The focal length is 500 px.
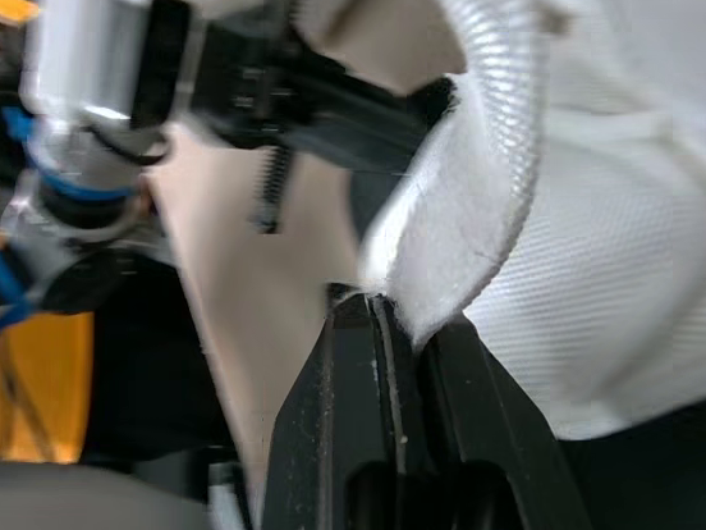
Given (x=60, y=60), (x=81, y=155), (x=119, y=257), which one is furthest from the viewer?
(x=119, y=257)

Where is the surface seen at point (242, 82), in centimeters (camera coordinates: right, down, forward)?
(-3.7, -6.1, 16.5)

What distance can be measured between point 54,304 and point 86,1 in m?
0.245

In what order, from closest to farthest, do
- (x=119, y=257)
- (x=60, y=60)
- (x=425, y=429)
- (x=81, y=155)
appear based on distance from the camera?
(x=425, y=429)
(x=60, y=60)
(x=81, y=155)
(x=119, y=257)

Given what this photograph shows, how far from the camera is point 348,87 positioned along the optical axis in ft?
0.546

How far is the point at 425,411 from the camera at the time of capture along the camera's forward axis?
6.4 cm

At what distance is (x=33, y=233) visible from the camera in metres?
0.302

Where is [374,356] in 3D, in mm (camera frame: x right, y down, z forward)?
(3, 12, 67)

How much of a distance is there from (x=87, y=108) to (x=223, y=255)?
0.215 meters

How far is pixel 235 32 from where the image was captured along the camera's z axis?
163 millimetres

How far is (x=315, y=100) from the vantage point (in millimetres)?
168

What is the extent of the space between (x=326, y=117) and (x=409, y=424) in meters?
0.127

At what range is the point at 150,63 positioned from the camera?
142 millimetres

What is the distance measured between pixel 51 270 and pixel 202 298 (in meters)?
0.100

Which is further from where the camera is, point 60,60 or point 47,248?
point 47,248

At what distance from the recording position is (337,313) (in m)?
0.074

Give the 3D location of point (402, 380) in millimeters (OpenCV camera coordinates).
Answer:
(6, 15, 65)

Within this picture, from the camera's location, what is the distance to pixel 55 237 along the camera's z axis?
0.300m

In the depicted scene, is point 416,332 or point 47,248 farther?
point 47,248

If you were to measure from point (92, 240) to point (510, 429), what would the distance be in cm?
30.7

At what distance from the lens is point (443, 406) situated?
0.202 ft

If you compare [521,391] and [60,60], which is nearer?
[521,391]
